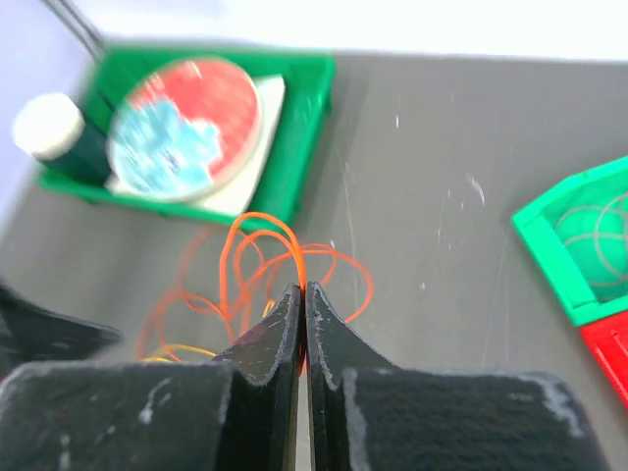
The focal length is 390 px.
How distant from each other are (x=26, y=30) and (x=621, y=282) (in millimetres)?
916

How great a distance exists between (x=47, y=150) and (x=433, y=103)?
483 millimetres

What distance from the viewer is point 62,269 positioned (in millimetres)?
530

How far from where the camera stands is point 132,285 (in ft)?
1.63

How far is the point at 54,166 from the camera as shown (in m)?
0.49

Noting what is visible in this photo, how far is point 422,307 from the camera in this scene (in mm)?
413

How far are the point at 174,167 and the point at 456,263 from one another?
371mm

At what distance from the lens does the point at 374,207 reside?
0.47 meters

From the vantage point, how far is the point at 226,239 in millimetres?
493

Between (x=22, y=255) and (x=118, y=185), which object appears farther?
(x=22, y=255)

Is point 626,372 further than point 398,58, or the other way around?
point 398,58

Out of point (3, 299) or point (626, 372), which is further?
point (626, 372)

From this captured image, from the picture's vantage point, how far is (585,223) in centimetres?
40.4

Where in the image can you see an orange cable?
(260, 231)

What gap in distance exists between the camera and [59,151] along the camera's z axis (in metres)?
0.47

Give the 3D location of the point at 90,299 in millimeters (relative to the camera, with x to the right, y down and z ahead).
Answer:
(-294, 80, 503)

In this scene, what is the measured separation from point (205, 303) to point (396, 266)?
0.764 feet

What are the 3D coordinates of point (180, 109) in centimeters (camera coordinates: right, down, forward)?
(-18.9, -18.3, 54.0)
